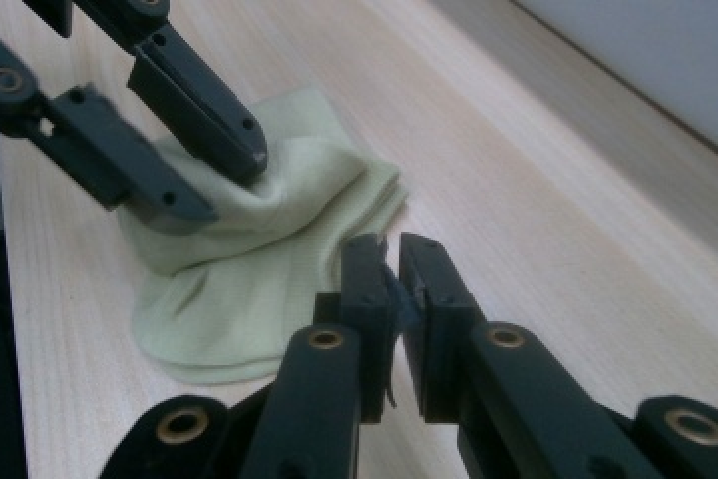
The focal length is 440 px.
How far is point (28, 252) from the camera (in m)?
0.17
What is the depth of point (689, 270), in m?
0.13
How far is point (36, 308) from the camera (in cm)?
15.5
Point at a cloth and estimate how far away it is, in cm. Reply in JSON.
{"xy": [242, 274], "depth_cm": 14.3}
